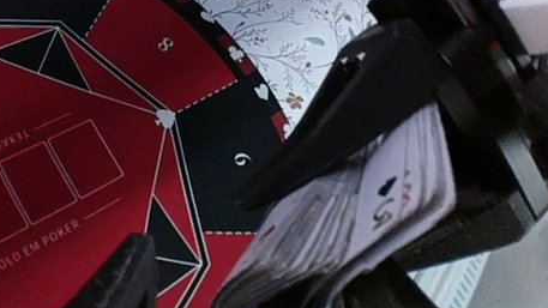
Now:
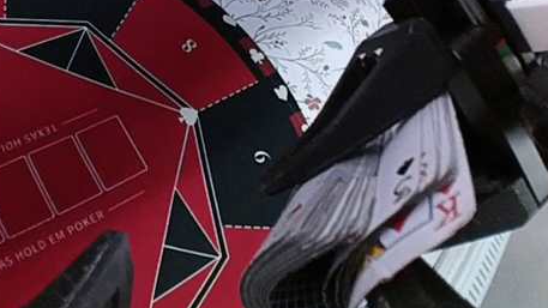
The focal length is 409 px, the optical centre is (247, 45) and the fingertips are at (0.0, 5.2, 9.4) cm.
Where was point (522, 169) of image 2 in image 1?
[517, 181]
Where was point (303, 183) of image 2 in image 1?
[280, 200]
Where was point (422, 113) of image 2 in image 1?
[408, 123]
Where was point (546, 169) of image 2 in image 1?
[543, 181]
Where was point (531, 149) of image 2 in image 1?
[528, 160]
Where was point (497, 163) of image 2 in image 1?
[490, 174]
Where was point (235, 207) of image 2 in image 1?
[216, 213]
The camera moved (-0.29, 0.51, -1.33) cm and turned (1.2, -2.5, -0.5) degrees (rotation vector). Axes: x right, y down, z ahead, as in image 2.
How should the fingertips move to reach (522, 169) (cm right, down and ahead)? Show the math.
Same point in image 1: (517, 181)
Lens distortion: too large to triangulate
Depth by eye ≈ 10.8 cm
Right of the camera ≈ 8.9 cm
Down from the camera ≈ 4.0 cm
Offset = (right, down, depth) - fingertips = (8.9, 4.0, 10.8) - (0.0, 5.2, 9.4) = (8.9, -1.2, 1.4) cm
Between the fingers? no
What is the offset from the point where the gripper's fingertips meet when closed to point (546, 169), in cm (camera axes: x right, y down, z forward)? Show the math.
Same point in image 1: (543, 181)
Lens distortion: too large to triangulate
Depth by eye ≈ 10.8 cm
Right of the camera ≈ 10.1 cm
Down from the camera ≈ 4.2 cm
Offset = (right, down, depth) - fingertips = (10.1, 4.2, 10.8) - (0.0, 5.2, 9.4) = (10.1, -1.0, 1.4) cm
Between the fingers? no
